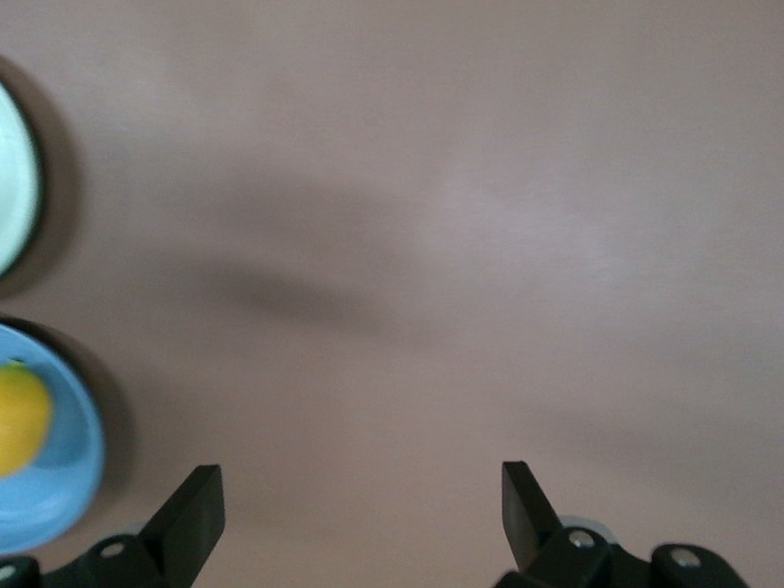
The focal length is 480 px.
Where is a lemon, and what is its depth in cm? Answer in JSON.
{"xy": [18, 420], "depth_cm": 33.6}
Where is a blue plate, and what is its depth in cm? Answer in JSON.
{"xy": [67, 484], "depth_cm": 38.5}
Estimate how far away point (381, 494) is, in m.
0.405
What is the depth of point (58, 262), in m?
0.374
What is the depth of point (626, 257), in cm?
36.7
